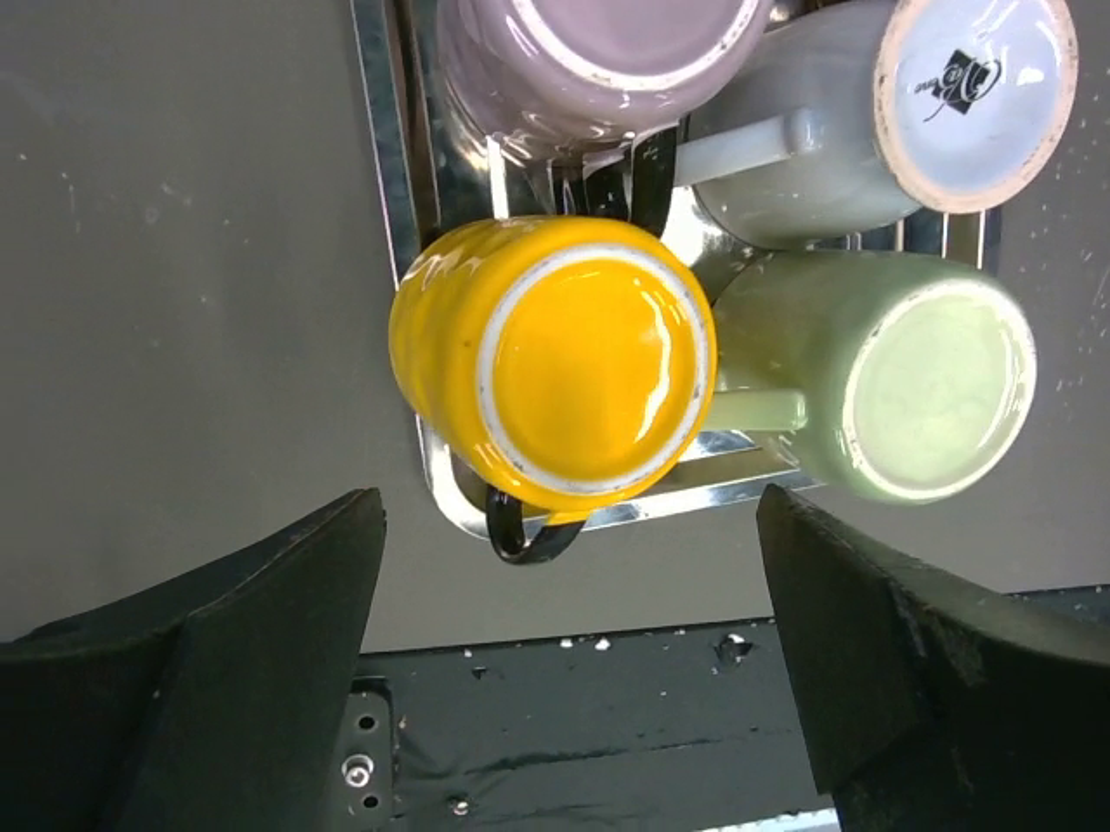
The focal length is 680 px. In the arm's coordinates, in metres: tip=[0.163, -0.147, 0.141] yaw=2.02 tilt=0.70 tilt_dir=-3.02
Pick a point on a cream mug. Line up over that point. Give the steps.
Cream mug: pixel (869, 111)
Going straight down, the gripper lands at: (536, 461)
Error right in the image ≈ 0.092 m
Error up in the image ≈ 0.091 m
Image right, in the arm's axes = (cos(yaw), sin(yaw)) = (cos(2.02), sin(2.02)) = (-0.434, 0.901)
Image up, in the arm's axes = (-sin(yaw), cos(yaw)) = (-0.901, -0.434)
Move = error right × image right + error up × image up = 0.092 × (-0.434, 0.901) + 0.091 × (-0.901, -0.434) = (-0.122, 0.043) m
Target = tip + move = (0.163, -0.147) + (-0.122, 0.043) = (0.041, -0.104) m
Length of the move = √((-0.122)² + 0.043²) = 0.129 m
Lined up already (within 0.02 m)? 0.129 ≥ 0.02, so no
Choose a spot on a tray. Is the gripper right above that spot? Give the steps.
Tray: pixel (448, 177)
Going straight down, the gripper lands at: (536, 461)
Error right in the image ≈ -0.013 m
Error up in the image ≈ 0.084 m
Image right, in the arm's axes = (cos(yaw), sin(yaw)) = (cos(2.02), sin(2.02)) = (-0.434, 0.901)
Image up, in the arm's axes = (-sin(yaw), cos(yaw)) = (-0.901, -0.434)
Move = error right × image right + error up × image up = -0.013 × (-0.434, 0.901) + 0.084 × (-0.901, -0.434) = (-0.070, -0.048) m
Target = tip + move = (0.163, -0.147) + (-0.070, -0.048) = (0.093, -0.195) m
Length of the move = √((-0.070)² + (-0.048)²) = 0.085 m
Lined up (within 0.02 m)? 0.085 ≥ 0.02, so no
